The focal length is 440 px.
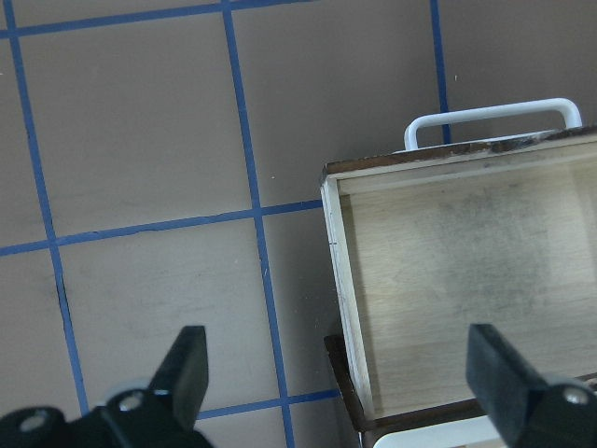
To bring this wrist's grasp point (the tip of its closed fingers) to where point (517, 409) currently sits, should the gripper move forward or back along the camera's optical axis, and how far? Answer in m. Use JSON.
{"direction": "back", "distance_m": 0.052}

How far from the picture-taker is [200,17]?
49.9 cm

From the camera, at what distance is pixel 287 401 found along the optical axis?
54.1cm

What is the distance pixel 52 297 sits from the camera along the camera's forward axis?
513mm

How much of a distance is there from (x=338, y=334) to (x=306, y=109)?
0.904 feet

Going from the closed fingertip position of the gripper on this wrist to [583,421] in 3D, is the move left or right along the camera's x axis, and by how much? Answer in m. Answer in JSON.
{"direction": "right", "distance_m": 0.045}

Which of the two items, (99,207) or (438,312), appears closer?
(438,312)

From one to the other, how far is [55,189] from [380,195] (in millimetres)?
370

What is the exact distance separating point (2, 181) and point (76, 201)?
3.38 inches

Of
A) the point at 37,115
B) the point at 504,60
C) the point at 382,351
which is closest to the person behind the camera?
the point at 382,351

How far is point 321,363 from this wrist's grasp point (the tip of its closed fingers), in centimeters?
40.5

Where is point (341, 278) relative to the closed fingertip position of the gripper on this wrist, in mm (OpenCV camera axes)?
(19, 9, 216)

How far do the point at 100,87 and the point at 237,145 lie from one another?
6.60 inches

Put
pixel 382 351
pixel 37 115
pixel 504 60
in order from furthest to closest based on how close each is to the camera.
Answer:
pixel 504 60
pixel 37 115
pixel 382 351

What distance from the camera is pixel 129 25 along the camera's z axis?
0.494 meters

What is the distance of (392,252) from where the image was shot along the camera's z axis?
16.59 inches

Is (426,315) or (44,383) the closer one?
(426,315)

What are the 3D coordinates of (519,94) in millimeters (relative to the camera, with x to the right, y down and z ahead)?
(260, -156, 532)

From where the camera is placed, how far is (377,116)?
52.2 cm

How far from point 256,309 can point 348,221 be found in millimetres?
183

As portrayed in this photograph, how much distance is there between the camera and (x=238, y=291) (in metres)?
0.527

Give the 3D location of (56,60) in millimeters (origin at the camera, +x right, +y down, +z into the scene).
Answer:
(-283, -184, 492)

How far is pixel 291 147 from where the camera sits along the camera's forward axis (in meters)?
0.518

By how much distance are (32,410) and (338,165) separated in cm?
29.0

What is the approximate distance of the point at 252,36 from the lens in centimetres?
50.5

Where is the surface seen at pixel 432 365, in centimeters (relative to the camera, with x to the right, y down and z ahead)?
(12.0, 13.6, 41.6)

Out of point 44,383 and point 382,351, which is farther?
point 44,383
